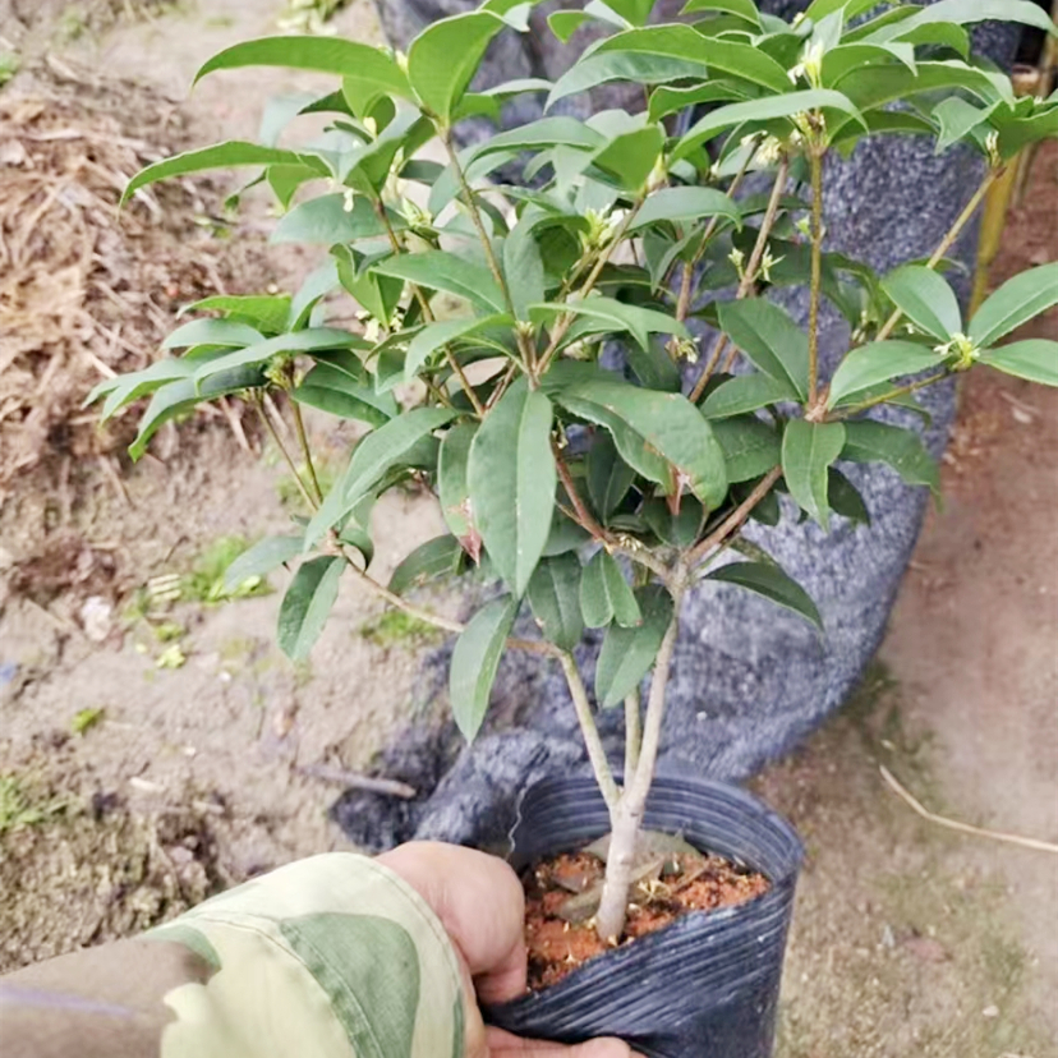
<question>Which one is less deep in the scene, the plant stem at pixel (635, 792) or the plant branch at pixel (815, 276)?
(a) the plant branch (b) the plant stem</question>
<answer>a</answer>
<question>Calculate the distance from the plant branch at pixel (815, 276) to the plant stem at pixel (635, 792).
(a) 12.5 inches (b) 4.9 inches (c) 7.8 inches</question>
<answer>a</answer>
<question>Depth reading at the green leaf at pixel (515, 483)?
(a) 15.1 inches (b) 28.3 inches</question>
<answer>b</answer>
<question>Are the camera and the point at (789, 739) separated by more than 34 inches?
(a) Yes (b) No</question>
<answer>a</answer>
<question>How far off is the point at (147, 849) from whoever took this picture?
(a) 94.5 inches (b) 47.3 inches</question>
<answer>b</answer>
